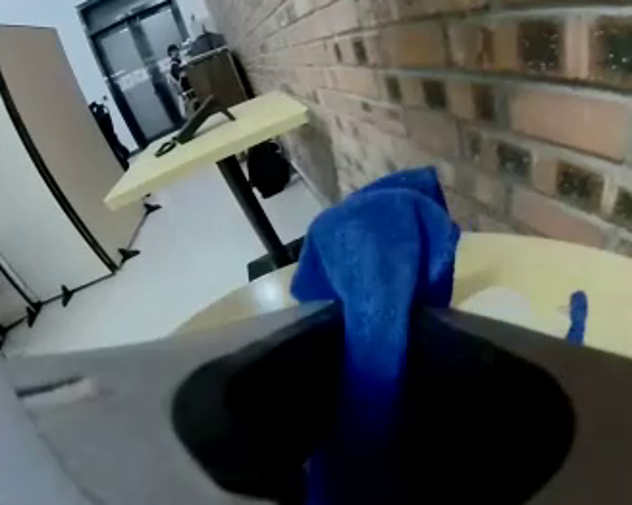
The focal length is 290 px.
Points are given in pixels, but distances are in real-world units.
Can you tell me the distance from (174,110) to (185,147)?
5.309 meters

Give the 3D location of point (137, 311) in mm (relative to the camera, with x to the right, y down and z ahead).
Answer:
(-1089, 402, 1785)

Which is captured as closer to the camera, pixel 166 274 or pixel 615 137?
pixel 615 137

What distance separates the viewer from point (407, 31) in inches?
10.98

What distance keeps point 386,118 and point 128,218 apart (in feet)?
8.878

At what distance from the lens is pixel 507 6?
14.7 centimetres

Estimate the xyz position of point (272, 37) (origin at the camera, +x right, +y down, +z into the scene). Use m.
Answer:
(-0.198, -0.776, 0.897)

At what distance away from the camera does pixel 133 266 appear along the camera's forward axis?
2.172 m

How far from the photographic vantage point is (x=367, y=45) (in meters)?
0.382

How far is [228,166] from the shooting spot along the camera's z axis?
1050 mm

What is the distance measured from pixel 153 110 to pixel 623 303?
21.463 ft

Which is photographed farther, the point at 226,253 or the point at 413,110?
the point at 226,253

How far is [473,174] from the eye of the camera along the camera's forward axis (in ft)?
1.109

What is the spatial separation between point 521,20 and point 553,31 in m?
0.032

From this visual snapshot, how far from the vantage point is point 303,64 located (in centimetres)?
73.4

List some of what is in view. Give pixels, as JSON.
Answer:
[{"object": "blue cloth", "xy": [380, 247]}]

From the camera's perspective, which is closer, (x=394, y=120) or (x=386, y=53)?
(x=386, y=53)

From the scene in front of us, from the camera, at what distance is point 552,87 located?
16.3cm
